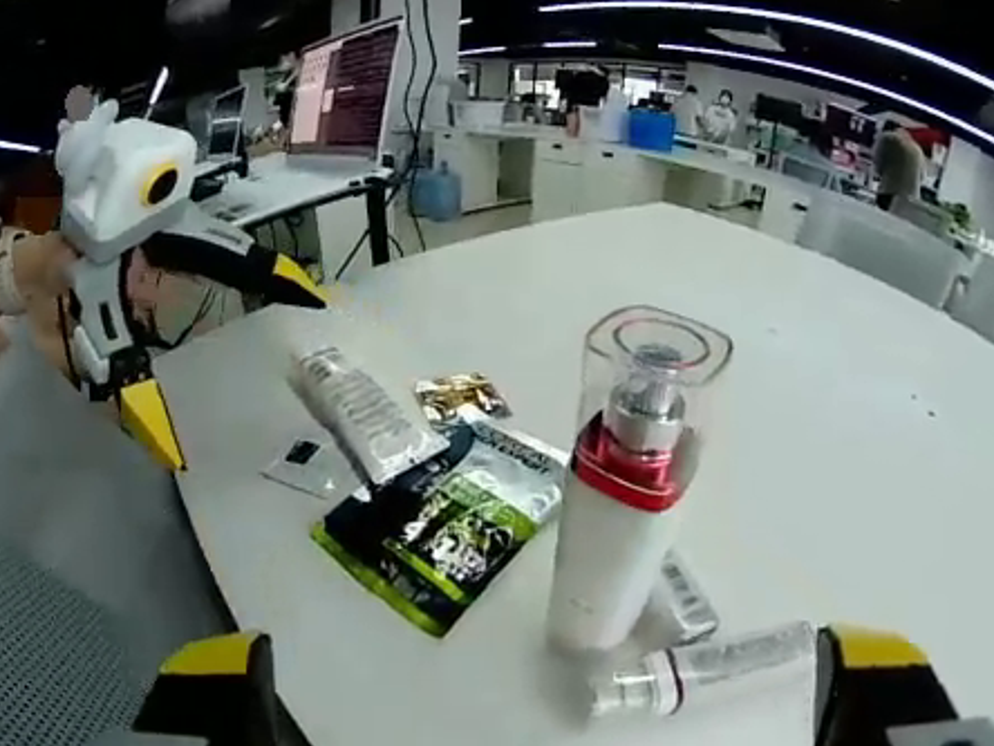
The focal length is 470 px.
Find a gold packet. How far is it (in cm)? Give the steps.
Pixel: (462, 397)
Opposite edges: (418, 403), (498, 394)
Size in the image = √((498 − 418)² + (403 − 394)²) = 81 px
Physical size ≈ 6.6 cm
Depth = focal length × physical size / size in the image = 470 × 6.6 / 81 = 38.3 cm
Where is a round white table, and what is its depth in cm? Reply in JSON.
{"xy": [887, 449], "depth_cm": 35.8}
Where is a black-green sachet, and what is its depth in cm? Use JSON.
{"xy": [446, 525], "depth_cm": 27.1}
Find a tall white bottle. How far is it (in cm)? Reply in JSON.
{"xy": [623, 485], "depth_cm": 13.9}
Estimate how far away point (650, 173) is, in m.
2.46
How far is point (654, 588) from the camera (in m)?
0.22
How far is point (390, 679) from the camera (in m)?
0.20
